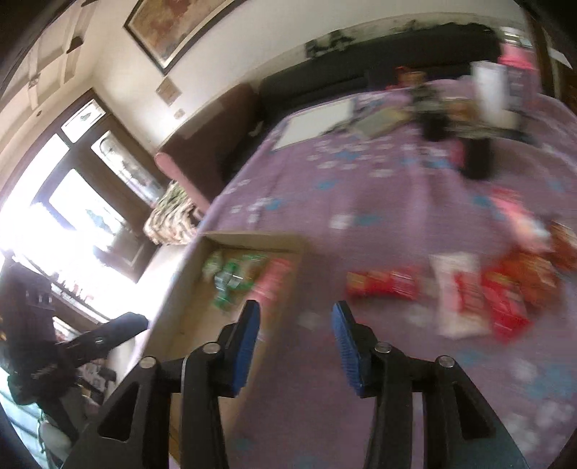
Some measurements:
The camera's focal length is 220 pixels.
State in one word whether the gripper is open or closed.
Open
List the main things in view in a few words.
Snack packets, a cardboard box, a patterned tablecloth, a sofa, gripper fingers
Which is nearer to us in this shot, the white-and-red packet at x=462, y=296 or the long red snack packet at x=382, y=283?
The white-and-red packet
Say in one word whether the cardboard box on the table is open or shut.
Open
